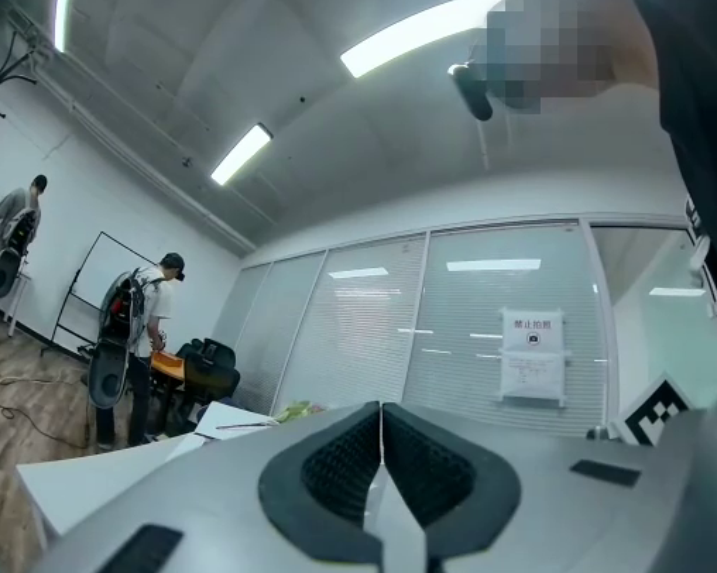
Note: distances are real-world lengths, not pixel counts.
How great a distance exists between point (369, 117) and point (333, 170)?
1.011 metres

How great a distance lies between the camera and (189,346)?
3.003 meters

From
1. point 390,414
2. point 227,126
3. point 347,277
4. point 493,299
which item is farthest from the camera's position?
point 227,126

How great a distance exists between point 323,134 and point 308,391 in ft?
10.109

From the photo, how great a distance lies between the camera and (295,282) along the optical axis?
8.502ft

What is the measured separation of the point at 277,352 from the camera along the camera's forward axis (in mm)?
2222

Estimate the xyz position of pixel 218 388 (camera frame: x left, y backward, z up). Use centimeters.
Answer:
(128.0, -164.4, -90.3)

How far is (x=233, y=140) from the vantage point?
2.905 metres

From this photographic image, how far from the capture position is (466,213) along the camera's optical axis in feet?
5.348

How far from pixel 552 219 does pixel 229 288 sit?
4835mm

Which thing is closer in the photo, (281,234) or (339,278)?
(339,278)

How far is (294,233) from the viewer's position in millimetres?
3207

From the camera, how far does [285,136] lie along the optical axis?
271.0 centimetres

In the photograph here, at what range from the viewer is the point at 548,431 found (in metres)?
0.714

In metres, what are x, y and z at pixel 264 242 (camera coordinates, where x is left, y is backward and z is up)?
(1.743, -3.799, 0.825)

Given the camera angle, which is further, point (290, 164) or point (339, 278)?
point (290, 164)

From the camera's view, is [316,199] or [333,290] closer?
[333,290]

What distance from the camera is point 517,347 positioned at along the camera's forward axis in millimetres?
1003

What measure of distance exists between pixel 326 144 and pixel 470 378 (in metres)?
3.192

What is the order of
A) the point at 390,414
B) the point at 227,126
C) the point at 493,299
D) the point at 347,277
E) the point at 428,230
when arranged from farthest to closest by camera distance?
1. the point at 227,126
2. the point at 347,277
3. the point at 428,230
4. the point at 493,299
5. the point at 390,414

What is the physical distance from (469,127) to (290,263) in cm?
278.6

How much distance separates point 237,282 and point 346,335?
118.20 inches

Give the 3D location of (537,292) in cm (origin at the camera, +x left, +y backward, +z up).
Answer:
(-110.4, -106.3, -3.2)
